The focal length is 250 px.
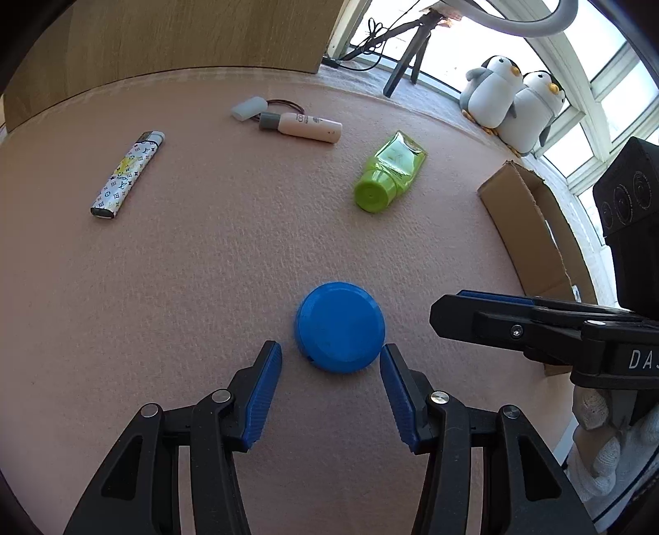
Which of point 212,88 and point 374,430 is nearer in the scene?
point 374,430

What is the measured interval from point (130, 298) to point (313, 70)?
0.354m

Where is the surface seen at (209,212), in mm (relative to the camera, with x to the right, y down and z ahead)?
(-76, -43, 142)

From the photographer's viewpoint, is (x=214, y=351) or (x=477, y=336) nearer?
(x=477, y=336)

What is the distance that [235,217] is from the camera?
0.147m

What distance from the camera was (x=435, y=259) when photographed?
0.633ft

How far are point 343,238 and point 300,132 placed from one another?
4.15 inches

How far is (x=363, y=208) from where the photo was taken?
0.598ft

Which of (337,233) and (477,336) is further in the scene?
(337,233)

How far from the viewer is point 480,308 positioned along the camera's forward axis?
93 millimetres

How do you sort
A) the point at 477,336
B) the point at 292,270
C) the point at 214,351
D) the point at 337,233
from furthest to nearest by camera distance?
the point at 337,233 → the point at 292,270 → the point at 214,351 → the point at 477,336

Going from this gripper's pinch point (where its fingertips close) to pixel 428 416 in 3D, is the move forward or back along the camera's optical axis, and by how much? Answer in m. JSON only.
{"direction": "back", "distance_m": 0.061}

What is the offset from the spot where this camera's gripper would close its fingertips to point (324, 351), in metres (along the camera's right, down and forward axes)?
(-0.003, 0.000, -0.008)

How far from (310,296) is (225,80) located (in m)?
0.278

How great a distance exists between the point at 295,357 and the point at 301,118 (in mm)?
185

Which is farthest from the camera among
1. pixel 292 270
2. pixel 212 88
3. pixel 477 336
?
pixel 212 88

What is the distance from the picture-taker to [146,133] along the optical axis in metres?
0.135

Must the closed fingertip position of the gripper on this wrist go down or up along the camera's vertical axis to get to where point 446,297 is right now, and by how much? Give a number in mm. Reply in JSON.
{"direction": "up", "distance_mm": 28}

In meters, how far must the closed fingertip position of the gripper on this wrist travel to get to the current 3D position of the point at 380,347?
0.028

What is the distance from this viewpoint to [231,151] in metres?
0.167

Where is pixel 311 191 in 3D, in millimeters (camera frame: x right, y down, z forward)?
(-14, -66, 176)

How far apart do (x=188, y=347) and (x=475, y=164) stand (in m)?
0.412

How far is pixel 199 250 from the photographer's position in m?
0.132

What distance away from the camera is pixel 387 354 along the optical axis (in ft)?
0.345

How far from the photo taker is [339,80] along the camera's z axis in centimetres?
28.3

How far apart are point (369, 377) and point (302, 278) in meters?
0.069

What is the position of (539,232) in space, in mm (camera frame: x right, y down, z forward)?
(223, -53, 199)
